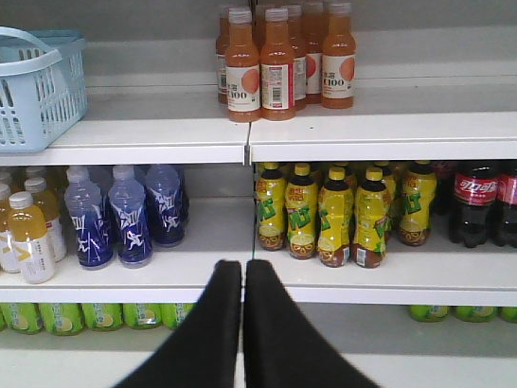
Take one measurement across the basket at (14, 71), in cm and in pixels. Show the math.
Real span ≈ 19.6 cm
Opposite edges: (14, 28), (14, 151)
Span in the image = 151 - 28 = 123 px
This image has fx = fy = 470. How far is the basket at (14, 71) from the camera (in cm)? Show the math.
Depth = focal length · real span / span in the image = 470 · 19.6 / 123 = 74.9 cm
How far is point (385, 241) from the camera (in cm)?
92.8
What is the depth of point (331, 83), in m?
0.914
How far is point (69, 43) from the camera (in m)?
0.842
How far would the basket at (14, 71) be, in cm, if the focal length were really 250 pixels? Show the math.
Depth = focal length · real span / span in the image = 250 · 19.6 / 123 = 39.8 cm
